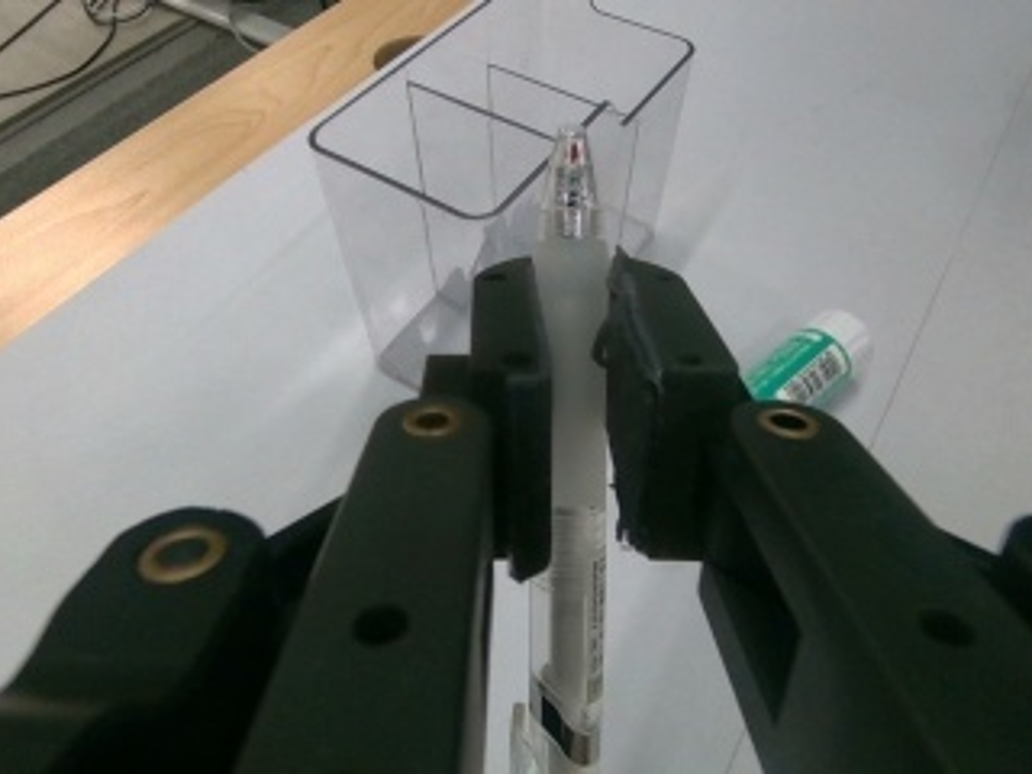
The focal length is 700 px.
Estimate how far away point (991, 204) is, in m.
0.318
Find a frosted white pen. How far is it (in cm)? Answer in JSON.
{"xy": [559, 730], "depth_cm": 11.4}
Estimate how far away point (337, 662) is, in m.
0.052
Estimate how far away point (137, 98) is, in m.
1.441
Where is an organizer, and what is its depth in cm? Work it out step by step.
Position in the image: (433, 146)
Edges: (343, 257), (693, 49)
Span in the image = √((693 − 343)² + (257 − 49)²) = 407 px
Real span ≈ 13.8 cm
Distance from the camera = focal length × real span / span in the image = 700 × 13.8 / 407 = 23.7 cm
